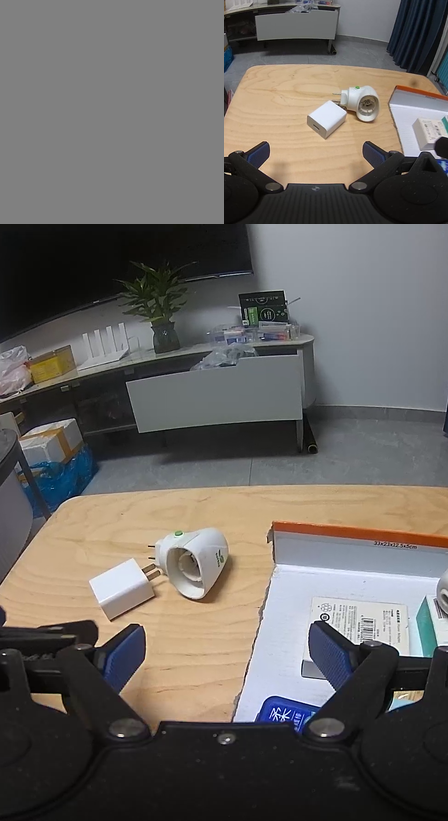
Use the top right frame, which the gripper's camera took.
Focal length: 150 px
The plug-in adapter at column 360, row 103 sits 23.1 cm from the camera.
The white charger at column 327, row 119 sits 21.6 cm from the camera.
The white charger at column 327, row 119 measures 5.5 cm across.
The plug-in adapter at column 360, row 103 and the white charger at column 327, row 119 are 6.3 cm apart.
